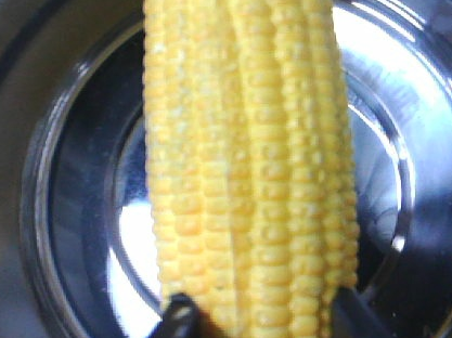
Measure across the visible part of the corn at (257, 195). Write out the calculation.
True size ≈ 3.9 cm
Opposite edges: (152, 202), (352, 189)
Size in the image = √((352 - 152)² + (202 - 189)²) = 200 px
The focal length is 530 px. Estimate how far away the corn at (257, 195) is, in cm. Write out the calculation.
Depth = focal length × true size / size in the image = 530 × 3.9 / 200 = 10.3 cm
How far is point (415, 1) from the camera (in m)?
0.200
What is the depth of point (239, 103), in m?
0.096
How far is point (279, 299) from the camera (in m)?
0.094
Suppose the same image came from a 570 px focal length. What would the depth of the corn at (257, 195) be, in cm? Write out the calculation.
Depth = focal length × true size / size in the image = 570 × 3.9 / 200 = 11.1 cm
